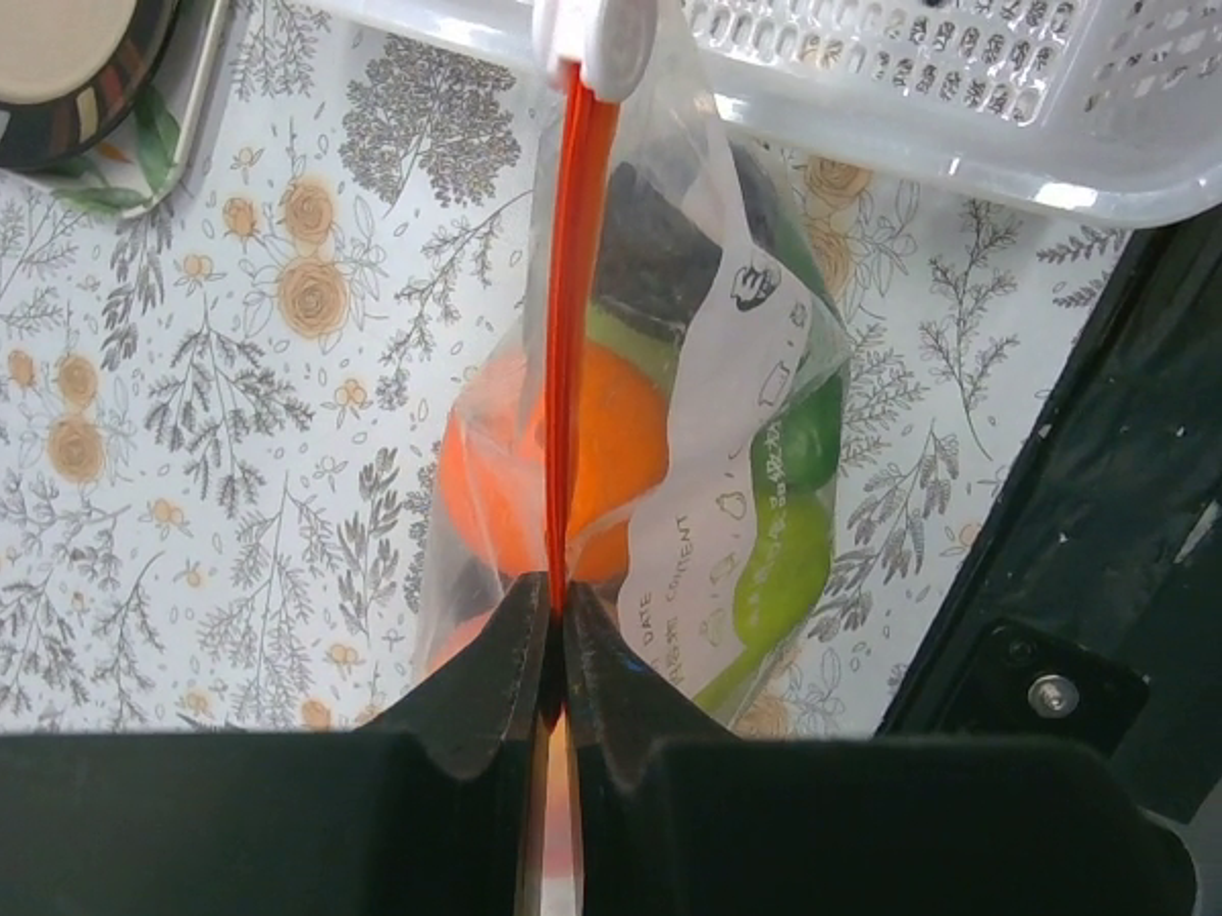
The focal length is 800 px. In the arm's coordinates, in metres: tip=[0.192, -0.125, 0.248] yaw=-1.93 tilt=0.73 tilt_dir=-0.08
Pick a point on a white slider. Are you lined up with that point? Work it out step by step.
White slider: at (600, 31)
Spot straight below the gripper: (683, 448)
Error right in the image ~ 0.016 m (measured in the arm's xy plane; from this camera angle, the point appears left of the landing spot)
Error up in the image ~ 0.080 m
Image right, in the arm's axes = (cos(yaw), sin(yaw)) = (cos(-1.93), sin(-1.93)) = (-0.352, -0.936)
Image up, in the arm's axes = (-sin(yaw), cos(yaw)) = (0.936, -0.352)
Move = error right * image right + error up * image up = 0.016 * (-0.352, -0.936) + 0.080 * (0.936, -0.352) = (0.069, -0.043) m
Goal = tip + move = (0.192, -0.125) + (0.069, -0.043) = (0.261, -0.168) m
Length of the move = sqrt(0.069**2 + (-0.043)**2) = 0.081 m
Lined up (within 0.02 m)? 0.081 >= 0.02, so no
